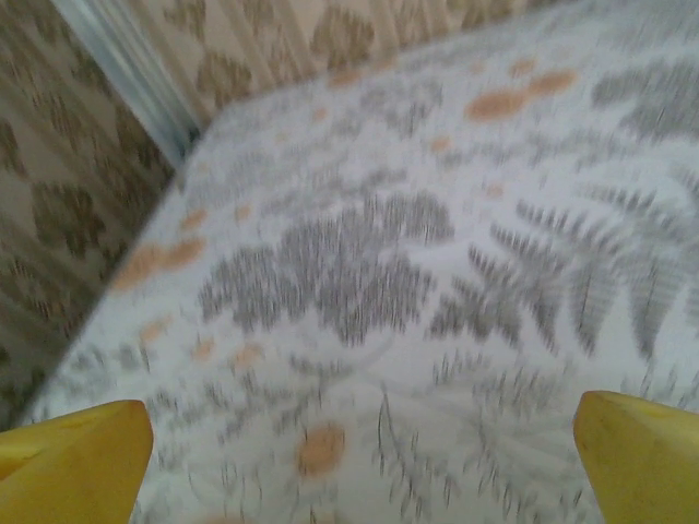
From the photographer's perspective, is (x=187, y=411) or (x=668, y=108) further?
(x=668, y=108)

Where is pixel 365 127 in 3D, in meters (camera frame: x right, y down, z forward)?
(0.010, -0.108, 0.338)

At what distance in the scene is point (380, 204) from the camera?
0.859 feet

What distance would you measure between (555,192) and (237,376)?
0.610 ft

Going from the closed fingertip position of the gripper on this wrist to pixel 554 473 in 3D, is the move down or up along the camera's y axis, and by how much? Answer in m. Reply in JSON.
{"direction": "down", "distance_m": 0.033}

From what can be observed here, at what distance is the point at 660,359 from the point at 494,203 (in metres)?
0.110

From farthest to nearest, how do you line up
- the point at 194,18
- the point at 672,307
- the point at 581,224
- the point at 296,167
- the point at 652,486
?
the point at 194,18 > the point at 296,167 > the point at 581,224 > the point at 672,307 > the point at 652,486

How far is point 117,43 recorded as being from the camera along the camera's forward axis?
16.84 inches

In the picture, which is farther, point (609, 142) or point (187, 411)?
point (609, 142)

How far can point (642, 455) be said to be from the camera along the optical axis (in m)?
0.074

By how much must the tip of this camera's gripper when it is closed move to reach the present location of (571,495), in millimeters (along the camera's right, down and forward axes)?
(66, 37, 36)

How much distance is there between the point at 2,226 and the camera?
31.7 cm

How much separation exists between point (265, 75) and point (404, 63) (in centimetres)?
16.1

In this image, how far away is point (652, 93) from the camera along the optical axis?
250 millimetres

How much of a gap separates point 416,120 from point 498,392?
8.77 inches

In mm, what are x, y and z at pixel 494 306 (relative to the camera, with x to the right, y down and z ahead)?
(61, 19, 185)

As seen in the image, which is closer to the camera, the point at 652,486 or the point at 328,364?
the point at 652,486

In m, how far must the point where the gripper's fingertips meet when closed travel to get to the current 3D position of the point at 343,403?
0.087

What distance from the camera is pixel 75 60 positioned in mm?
402

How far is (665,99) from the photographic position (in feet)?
0.794

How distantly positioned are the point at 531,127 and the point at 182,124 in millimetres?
399

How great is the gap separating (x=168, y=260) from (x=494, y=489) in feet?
0.821

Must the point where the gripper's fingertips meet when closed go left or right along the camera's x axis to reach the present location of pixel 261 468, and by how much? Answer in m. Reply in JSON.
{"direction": "left", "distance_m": 0.039}

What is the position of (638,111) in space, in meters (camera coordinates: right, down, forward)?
(0.164, -0.087, 0.242)

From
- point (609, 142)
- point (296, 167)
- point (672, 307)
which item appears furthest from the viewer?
point (296, 167)

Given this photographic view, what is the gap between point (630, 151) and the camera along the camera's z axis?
0.730 ft

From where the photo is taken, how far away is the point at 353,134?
0.336 meters
